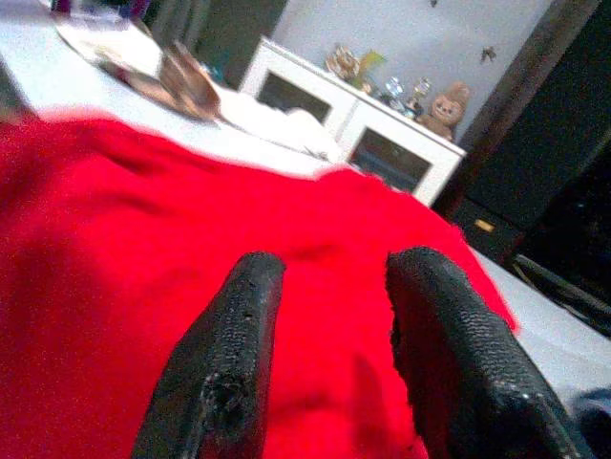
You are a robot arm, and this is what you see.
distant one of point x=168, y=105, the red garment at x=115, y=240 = point x=168, y=105
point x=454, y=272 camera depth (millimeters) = 80
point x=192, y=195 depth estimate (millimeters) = 231
